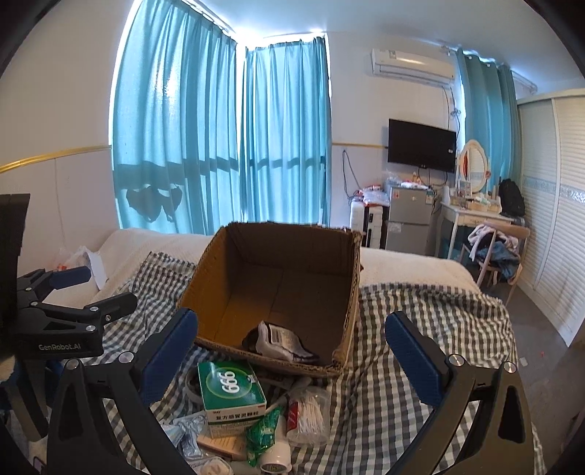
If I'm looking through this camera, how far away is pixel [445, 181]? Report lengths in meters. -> ~1.79 m
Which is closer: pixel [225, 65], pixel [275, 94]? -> pixel [225, 65]
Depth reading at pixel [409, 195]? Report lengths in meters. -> ~1.64 m
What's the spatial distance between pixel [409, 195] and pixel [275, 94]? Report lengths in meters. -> ~1.69 m
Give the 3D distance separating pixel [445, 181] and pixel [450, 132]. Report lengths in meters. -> ~0.51 m
